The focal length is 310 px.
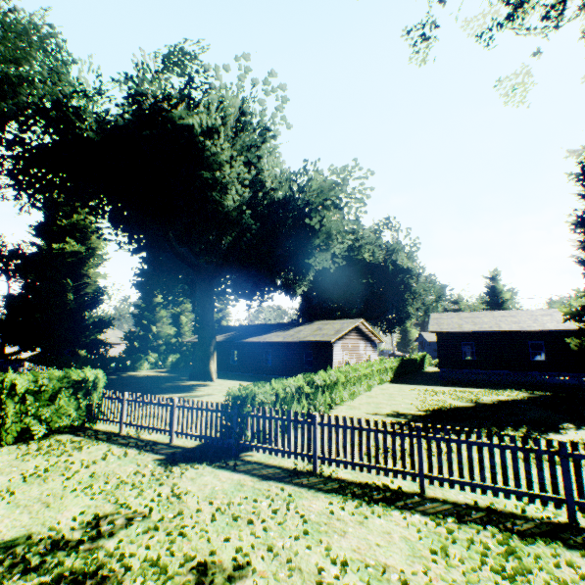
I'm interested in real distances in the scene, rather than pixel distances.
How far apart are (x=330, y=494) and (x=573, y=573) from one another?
12.7 feet

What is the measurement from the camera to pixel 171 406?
10418mm

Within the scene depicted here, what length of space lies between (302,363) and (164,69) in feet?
85.8

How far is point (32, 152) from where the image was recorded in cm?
2164

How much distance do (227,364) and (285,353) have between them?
8.40 m

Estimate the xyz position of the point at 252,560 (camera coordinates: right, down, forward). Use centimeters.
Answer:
(-59, 393, 462)

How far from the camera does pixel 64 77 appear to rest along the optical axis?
696 inches

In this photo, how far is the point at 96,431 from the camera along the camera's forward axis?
37.4 feet

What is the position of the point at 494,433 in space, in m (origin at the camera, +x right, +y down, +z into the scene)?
(7.25, 5.07, 11.34)

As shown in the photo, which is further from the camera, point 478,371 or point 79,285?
point 79,285

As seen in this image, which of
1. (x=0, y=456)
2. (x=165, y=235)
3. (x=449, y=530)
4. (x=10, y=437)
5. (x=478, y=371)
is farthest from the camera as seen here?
(x=478, y=371)

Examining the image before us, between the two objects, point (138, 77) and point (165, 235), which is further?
point (165, 235)

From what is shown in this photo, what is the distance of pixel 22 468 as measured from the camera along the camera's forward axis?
26.1 feet

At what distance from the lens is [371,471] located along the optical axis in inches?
291

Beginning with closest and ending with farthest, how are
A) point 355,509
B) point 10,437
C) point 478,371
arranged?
point 355,509 < point 10,437 < point 478,371

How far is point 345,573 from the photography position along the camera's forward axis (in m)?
4.37

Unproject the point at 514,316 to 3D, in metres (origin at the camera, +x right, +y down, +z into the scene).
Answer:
(20.85, 2.29, 29.50)

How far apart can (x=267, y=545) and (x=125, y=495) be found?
11.5 feet

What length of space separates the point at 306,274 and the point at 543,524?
2360cm

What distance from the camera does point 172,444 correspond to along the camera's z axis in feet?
32.8

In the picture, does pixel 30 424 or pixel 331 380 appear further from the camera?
pixel 331 380

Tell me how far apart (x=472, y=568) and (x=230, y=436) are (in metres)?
6.51

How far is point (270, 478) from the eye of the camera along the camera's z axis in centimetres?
747
